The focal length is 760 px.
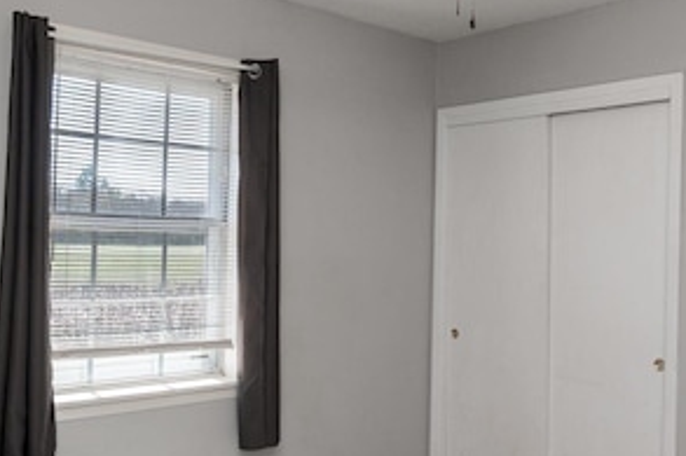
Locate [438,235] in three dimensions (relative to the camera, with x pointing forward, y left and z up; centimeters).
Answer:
(415, -53, -4)

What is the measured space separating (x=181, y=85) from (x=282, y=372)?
4.48 feet

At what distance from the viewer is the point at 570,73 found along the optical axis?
11.7 ft

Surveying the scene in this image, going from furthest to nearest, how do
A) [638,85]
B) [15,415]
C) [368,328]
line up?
1. [368,328]
2. [638,85]
3. [15,415]

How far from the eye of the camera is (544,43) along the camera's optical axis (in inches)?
144

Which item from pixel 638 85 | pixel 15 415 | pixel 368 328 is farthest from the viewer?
pixel 368 328

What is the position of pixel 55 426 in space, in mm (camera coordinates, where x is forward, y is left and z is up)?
(2843, 1062, -735)

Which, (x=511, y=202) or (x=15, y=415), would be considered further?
(x=511, y=202)

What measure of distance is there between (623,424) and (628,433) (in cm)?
4

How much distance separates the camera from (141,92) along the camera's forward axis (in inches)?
123

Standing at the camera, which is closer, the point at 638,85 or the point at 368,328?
the point at 638,85

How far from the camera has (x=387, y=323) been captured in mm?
3953

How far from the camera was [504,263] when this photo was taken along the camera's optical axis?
3.87m

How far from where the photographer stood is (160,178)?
3188 mm

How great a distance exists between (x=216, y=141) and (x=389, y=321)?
1.33 meters

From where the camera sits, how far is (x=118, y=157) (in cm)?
307

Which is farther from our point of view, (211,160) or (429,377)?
(429,377)

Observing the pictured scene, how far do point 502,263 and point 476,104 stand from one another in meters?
0.85

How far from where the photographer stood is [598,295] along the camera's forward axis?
11.4ft

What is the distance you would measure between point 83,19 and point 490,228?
2.19 metres

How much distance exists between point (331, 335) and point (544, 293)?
1.06m

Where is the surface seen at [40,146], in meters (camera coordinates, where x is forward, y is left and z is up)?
(2.76, 1.09, 0.30)

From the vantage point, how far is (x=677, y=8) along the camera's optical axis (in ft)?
10.3
